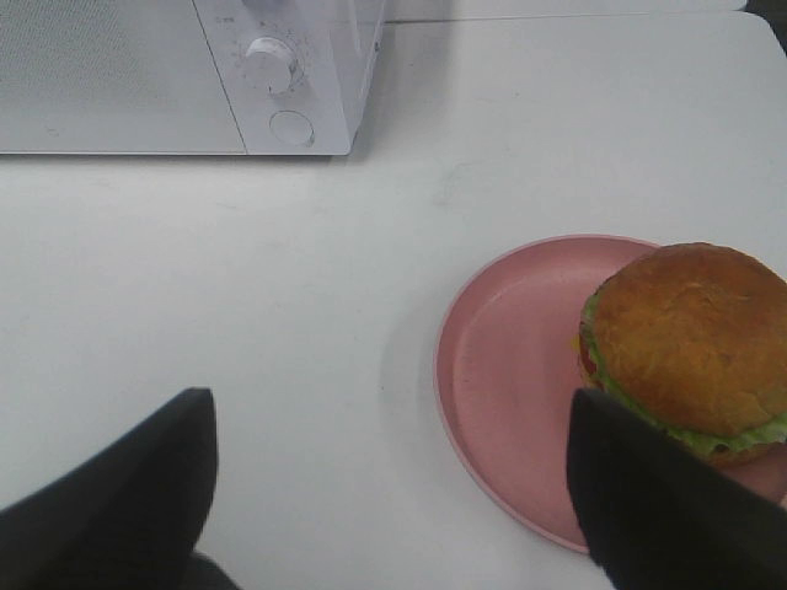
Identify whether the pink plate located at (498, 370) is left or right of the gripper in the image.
Right.

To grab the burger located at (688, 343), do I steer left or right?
Right.

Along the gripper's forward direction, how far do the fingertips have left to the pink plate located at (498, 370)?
24.3 centimeters.

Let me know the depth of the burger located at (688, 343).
28.1 centimeters.

